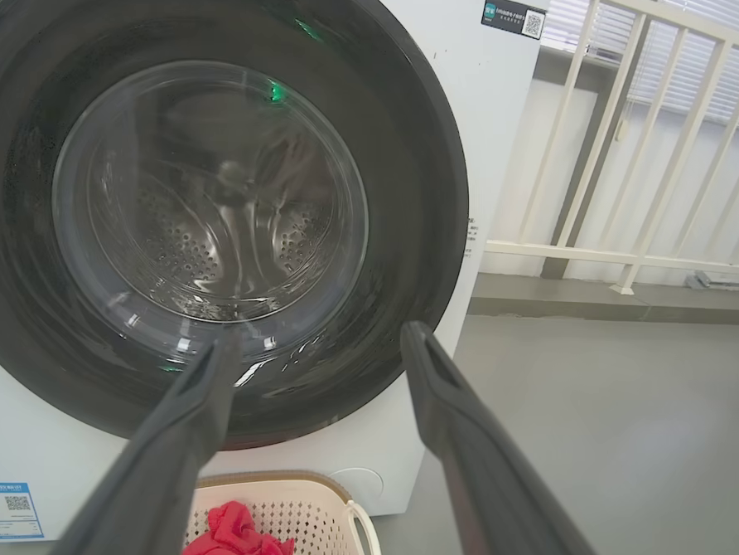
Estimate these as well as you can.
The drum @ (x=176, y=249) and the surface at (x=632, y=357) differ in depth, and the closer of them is the drum @ (x=176, y=249).
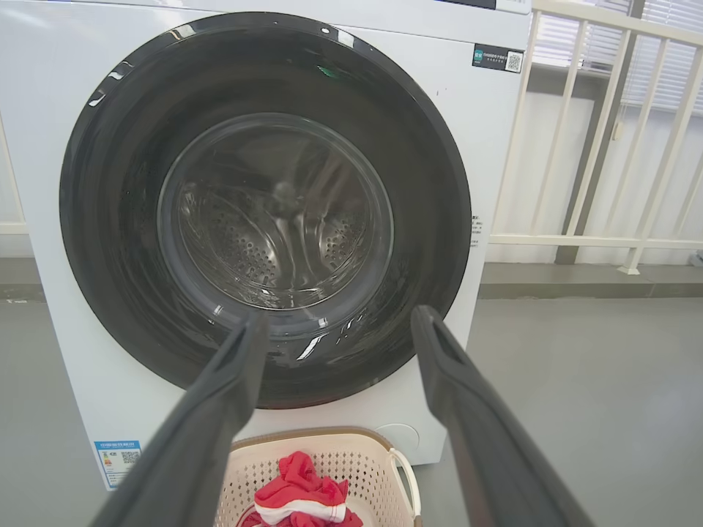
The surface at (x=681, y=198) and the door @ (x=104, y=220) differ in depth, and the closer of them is the door @ (x=104, y=220).
